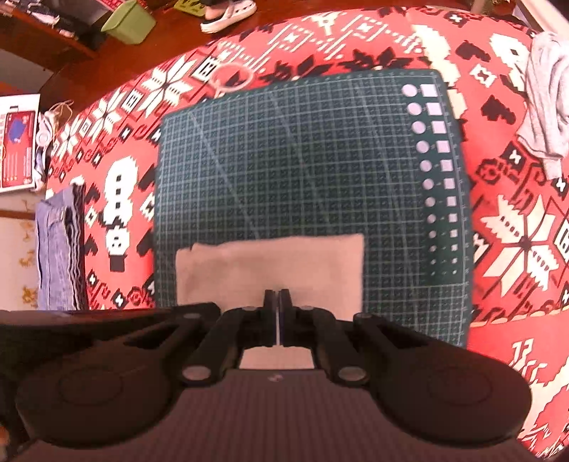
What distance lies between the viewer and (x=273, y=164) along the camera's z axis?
8.92 inches

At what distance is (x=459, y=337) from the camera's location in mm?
164

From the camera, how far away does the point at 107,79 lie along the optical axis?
3.759 ft

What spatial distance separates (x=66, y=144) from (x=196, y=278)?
431mm

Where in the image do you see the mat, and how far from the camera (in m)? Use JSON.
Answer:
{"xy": [302, 160], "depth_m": 0.218}

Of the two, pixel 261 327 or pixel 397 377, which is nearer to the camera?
pixel 397 377

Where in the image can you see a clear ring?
[233,76]

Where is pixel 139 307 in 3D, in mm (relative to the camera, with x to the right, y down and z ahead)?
(-158, 88, 272)

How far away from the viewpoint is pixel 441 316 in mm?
172

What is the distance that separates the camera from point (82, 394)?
1.47 inches

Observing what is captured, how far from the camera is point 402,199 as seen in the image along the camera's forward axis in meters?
0.19

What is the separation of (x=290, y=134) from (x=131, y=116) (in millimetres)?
236

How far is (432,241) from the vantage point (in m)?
0.18

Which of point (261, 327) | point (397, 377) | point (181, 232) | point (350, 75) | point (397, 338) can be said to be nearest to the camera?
point (397, 377)

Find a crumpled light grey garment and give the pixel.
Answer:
[548,107]

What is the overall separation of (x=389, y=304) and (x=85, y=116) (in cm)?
53.1

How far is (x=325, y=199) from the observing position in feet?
0.69

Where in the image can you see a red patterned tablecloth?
(516, 231)

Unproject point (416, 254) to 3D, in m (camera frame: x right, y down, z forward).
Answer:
(0.109, 0.017, 0.183)

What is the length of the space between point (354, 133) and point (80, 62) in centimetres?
238.8

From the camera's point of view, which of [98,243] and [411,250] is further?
[98,243]
